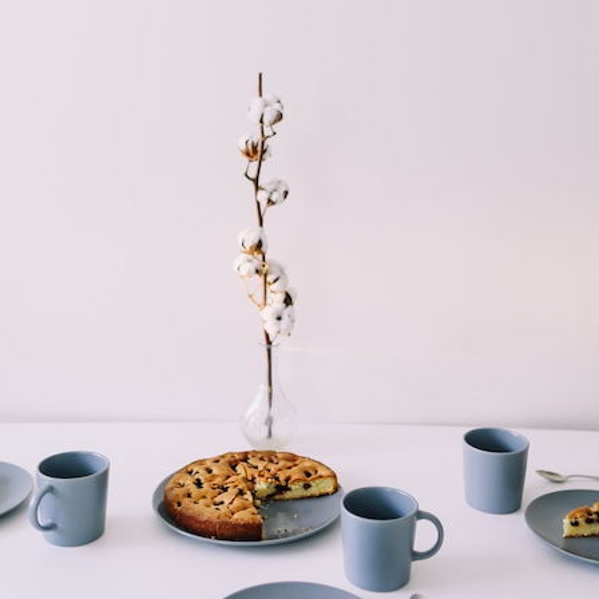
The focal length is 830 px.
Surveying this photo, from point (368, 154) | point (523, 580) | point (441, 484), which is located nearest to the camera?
point (523, 580)

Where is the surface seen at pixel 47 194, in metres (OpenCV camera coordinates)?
(-0.47, -0.20, 1.54)

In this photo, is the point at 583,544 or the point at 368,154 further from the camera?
the point at 368,154

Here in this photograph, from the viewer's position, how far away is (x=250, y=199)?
4.96ft

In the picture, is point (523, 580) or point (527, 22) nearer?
point (523, 580)

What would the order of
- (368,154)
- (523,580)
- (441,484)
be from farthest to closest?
(368,154)
(441,484)
(523,580)

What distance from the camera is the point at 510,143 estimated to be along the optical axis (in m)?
1.48

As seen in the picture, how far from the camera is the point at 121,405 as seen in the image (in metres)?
1.61

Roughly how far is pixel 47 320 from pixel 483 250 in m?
0.84

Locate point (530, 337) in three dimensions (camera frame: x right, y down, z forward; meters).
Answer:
(0.43, 0.07, 1.55)

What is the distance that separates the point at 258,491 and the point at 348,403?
440 mm

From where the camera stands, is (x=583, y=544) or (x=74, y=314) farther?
(x=74, y=314)

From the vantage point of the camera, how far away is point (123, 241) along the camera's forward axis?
154 centimetres

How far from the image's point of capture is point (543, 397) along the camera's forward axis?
1570mm

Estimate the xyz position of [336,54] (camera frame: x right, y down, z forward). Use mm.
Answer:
(65, -436, 1473)

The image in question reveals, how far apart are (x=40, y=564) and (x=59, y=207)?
729 millimetres

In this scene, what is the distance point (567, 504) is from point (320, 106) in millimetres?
788

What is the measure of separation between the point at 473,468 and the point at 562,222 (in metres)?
0.55

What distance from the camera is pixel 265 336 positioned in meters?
1.48

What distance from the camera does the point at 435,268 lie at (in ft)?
5.02

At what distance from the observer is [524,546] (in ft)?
3.55

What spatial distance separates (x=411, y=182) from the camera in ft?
4.94

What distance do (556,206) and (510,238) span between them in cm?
10
